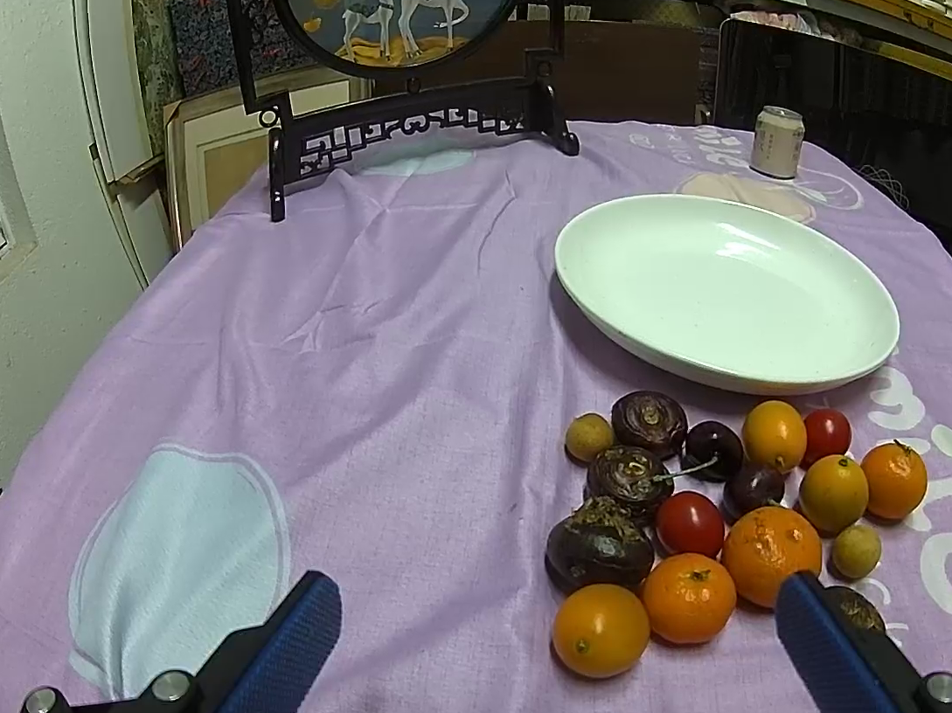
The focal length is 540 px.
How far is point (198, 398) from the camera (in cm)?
30.0
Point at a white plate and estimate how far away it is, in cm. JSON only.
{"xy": [728, 294], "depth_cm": 38.4}
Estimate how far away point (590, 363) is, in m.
0.33
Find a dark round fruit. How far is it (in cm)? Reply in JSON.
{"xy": [709, 439], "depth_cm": 25.8}
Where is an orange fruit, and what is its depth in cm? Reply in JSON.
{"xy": [689, 593], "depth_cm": 19.6}
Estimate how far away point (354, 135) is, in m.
0.56
